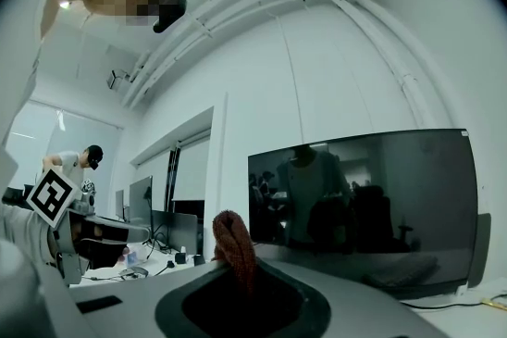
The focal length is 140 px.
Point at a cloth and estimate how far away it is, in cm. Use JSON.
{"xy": [232, 241], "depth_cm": 7.4}
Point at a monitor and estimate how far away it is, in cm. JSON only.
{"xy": [373, 204], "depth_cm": 23.6}
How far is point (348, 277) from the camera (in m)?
0.250
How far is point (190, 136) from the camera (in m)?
1.300
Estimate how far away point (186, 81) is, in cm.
133.4
